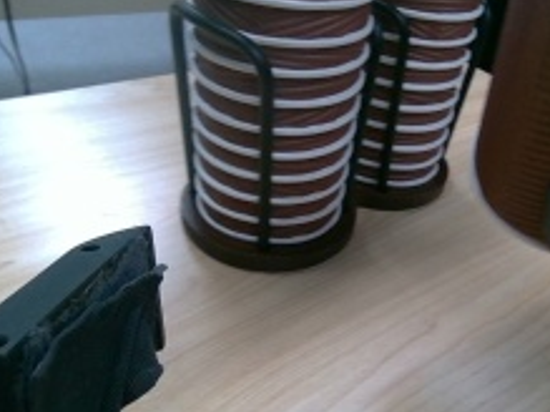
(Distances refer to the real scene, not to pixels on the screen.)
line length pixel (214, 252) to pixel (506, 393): 17 centimeters
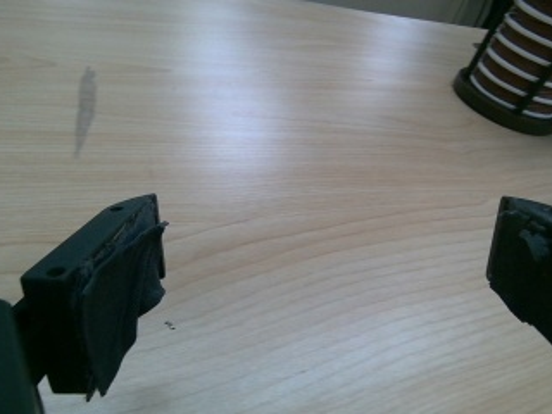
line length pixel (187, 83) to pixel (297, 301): 18 centimeters
